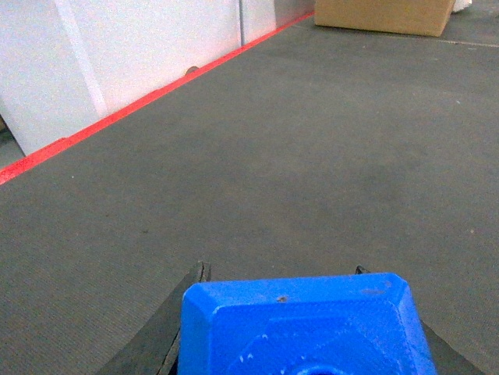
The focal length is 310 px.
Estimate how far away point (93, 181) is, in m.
0.49
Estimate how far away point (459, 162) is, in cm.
50.3
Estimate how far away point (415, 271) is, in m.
0.34
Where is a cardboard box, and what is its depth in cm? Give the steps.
Location: (419, 17)
Edge pixels: (315, 18), (448, 18)
Size in pixels = 448 - 315 = 133 px
Actual size ≈ 45.8 cm
Distance from the camera = focal length * actual size / size in pixels = 310 * 45.8 / 133 = 106.8 cm
